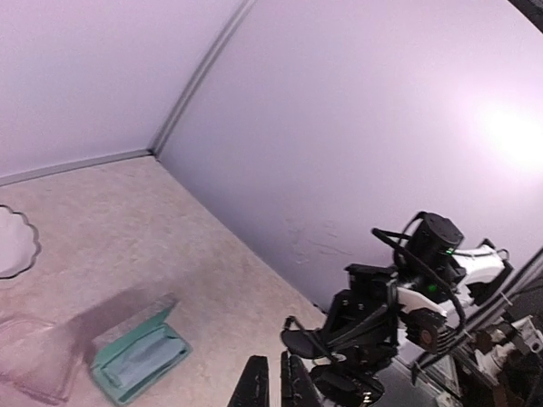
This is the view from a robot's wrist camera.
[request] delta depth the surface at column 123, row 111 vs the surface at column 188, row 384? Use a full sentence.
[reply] The surface at column 123, row 111 is farther from the camera than the surface at column 188, row 384 by 264 mm.
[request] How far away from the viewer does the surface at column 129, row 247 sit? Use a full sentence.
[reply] The estimated depth of the surface at column 129, row 247 from the camera is 568 mm.
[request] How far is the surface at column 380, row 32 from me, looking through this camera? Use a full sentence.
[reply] The surface at column 380, row 32 lies at roughly 657 mm from the camera.
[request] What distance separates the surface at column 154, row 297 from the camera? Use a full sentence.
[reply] The surface at column 154, row 297 appears at a camera distance of 519 mm.
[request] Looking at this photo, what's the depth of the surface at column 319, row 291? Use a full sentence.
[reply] From where the picture was taken, the surface at column 319, row 291 is about 865 mm away.
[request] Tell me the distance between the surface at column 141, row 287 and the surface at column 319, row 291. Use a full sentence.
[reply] From the surface at column 141, row 287 to the surface at column 319, row 291 it is 511 mm.
